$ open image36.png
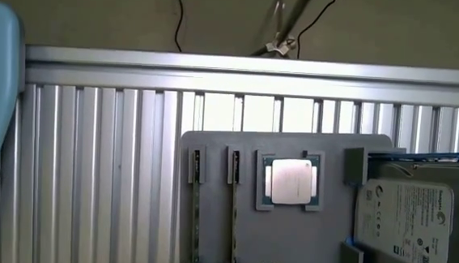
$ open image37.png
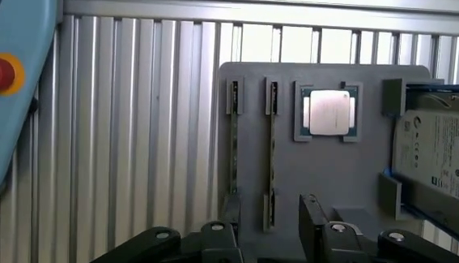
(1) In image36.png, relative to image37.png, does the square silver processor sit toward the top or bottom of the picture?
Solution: Bottom
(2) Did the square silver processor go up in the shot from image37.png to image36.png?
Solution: No
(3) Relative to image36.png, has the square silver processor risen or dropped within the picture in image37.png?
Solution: Risen
